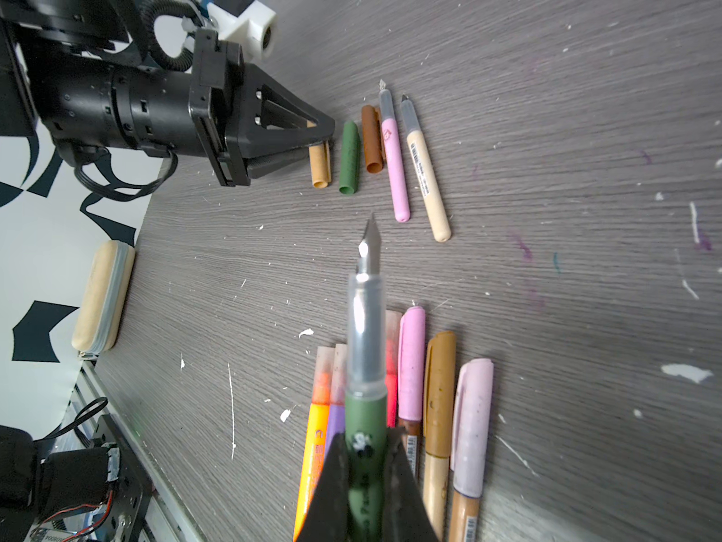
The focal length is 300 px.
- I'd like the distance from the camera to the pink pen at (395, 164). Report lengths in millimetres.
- I'd estimate 219mm.
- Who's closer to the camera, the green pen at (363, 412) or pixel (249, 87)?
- the green pen at (363, 412)
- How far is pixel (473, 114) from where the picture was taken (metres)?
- Around 0.199m.
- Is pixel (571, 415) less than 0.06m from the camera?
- No.
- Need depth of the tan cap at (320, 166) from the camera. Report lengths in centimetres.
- Around 26.1cm.
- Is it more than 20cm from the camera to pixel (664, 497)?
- No.
